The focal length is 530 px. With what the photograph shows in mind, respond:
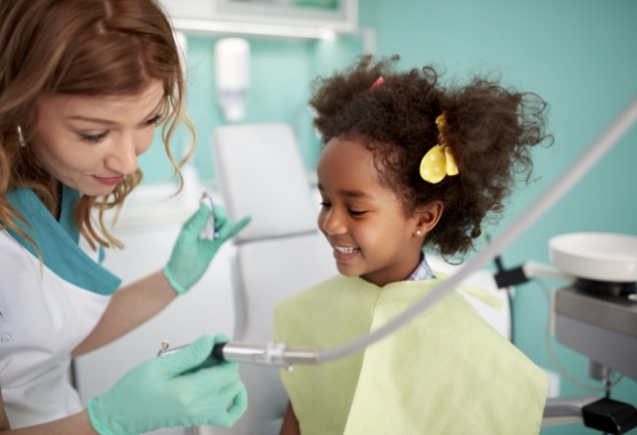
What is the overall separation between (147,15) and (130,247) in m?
1.30

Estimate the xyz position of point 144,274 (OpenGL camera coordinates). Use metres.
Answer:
(-0.63, -0.21, -1.92)

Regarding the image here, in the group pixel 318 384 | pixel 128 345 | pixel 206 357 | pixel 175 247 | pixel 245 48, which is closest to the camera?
pixel 206 357

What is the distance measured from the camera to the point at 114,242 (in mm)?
1108

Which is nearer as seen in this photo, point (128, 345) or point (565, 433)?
point (565, 433)

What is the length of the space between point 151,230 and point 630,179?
1610mm

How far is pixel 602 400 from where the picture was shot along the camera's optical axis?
92 centimetres

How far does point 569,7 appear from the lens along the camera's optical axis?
49.1 inches

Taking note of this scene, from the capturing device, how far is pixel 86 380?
1739mm

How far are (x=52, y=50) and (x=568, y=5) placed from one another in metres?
1.13

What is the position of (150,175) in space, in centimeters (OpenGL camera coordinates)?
(-71, 18, -224)

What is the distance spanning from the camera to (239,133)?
1.44 meters

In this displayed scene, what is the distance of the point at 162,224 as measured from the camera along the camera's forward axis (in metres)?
2.05

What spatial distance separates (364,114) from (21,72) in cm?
54

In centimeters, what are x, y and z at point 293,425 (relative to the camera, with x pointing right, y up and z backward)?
(-5, -41, -105)

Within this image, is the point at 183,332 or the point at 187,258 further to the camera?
the point at 183,332

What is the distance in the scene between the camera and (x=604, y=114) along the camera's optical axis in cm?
113

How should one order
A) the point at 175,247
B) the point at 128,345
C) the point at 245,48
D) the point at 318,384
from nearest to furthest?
1. the point at 318,384
2. the point at 175,247
3. the point at 128,345
4. the point at 245,48

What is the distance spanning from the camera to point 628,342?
91 centimetres

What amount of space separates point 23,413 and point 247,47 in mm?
1684

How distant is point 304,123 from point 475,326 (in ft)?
5.77

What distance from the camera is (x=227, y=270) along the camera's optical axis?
212cm
